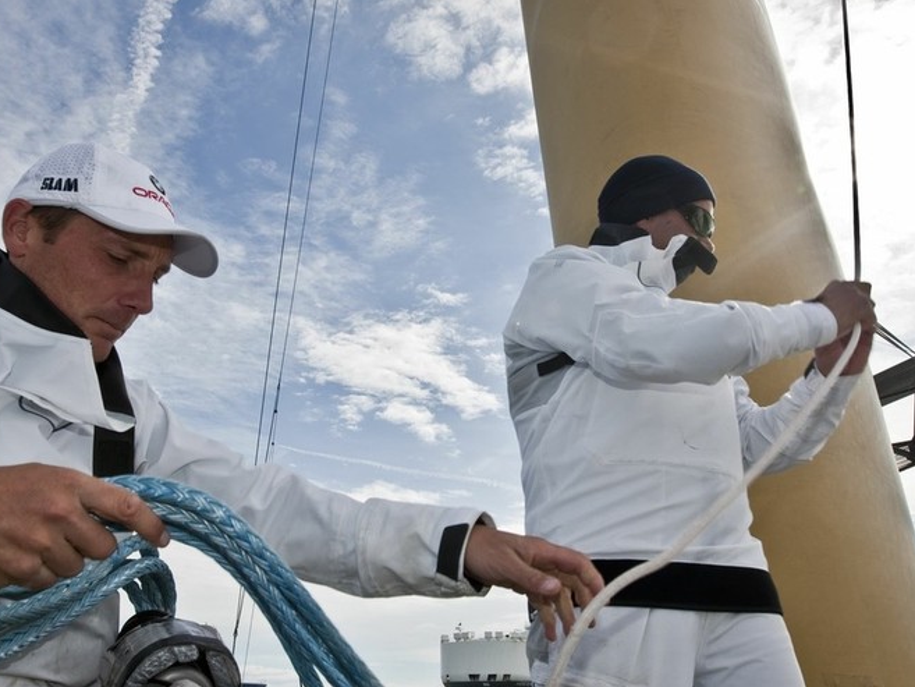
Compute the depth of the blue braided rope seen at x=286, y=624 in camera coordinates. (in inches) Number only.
40.4
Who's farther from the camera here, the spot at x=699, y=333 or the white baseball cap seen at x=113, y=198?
spot at x=699, y=333
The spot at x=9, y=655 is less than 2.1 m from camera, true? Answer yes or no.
yes
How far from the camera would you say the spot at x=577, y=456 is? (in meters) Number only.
1.701
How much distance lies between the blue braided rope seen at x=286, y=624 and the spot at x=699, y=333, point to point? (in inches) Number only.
36.6
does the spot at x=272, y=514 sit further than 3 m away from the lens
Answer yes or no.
no
